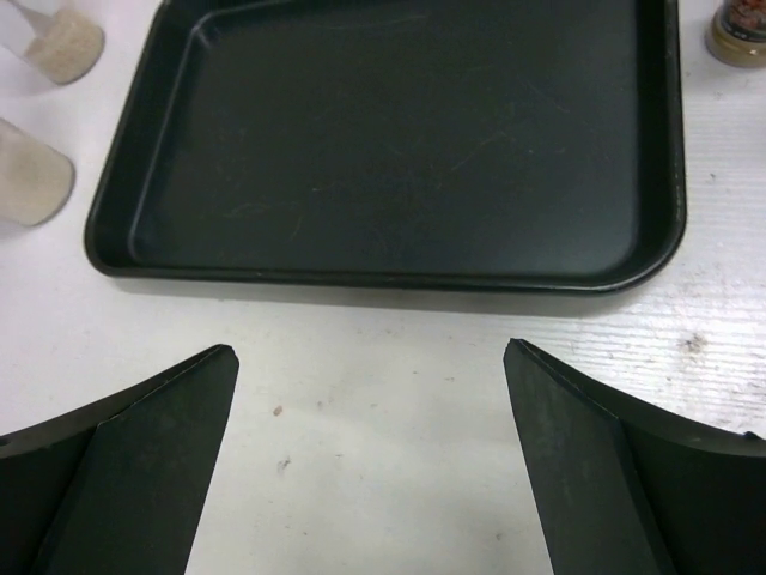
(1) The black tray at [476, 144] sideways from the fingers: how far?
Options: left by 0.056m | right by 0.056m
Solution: right by 0.056m
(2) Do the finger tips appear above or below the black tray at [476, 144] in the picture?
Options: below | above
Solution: below
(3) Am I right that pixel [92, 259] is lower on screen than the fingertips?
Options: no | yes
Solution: no
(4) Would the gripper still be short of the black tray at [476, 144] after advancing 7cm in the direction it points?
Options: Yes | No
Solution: Yes
